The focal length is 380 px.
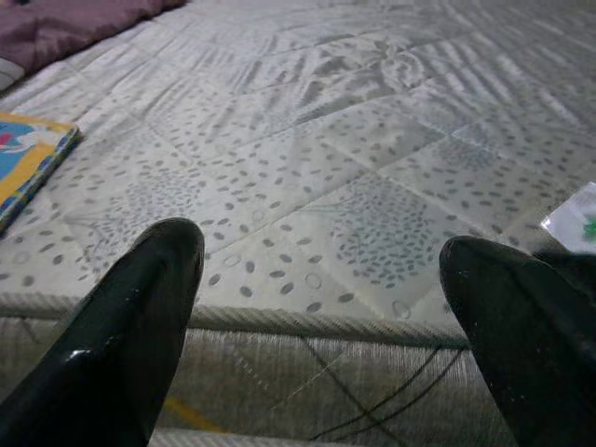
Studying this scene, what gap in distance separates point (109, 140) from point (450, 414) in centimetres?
33.0

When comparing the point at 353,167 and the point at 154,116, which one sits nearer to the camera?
the point at 353,167

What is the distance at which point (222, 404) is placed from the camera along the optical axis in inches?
7.53

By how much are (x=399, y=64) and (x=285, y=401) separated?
0.445 m

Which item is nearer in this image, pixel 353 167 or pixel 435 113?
pixel 353 167

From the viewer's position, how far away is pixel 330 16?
69.1 cm

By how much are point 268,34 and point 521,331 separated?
62.1 cm

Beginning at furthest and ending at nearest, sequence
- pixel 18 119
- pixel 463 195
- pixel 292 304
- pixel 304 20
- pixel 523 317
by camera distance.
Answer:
pixel 304 20 > pixel 18 119 > pixel 463 195 > pixel 292 304 > pixel 523 317

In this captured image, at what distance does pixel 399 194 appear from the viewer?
270mm

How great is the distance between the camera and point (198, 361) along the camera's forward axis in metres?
0.187

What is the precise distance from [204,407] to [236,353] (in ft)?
0.118

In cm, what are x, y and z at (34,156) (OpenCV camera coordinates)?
(-21.1, -5.4, 30.0)

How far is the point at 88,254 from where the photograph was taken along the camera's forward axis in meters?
0.227

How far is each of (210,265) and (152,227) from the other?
127mm

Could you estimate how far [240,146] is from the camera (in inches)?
12.72

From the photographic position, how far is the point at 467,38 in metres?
0.587

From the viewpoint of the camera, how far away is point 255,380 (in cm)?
18.6

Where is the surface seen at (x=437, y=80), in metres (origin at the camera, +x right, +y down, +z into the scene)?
(0.161, -0.171, 0.447)

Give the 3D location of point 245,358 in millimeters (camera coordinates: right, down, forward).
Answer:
(-27, 65, 185)

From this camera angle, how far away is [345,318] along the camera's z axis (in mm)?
190

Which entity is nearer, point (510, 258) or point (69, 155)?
point (510, 258)

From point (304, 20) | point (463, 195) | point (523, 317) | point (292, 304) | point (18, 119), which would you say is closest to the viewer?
point (523, 317)

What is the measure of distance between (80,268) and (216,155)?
13.8 cm
